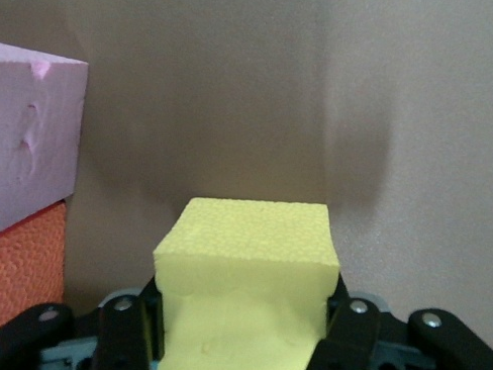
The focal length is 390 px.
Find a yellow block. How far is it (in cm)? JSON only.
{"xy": [248, 268], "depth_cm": 11.7}
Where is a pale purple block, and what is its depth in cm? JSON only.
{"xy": [16, 98], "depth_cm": 13.4}
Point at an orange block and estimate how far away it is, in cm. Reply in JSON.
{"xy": [9, 273], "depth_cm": 15.1}
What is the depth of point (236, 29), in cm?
16.5
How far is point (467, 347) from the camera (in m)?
0.096
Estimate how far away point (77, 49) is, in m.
0.172
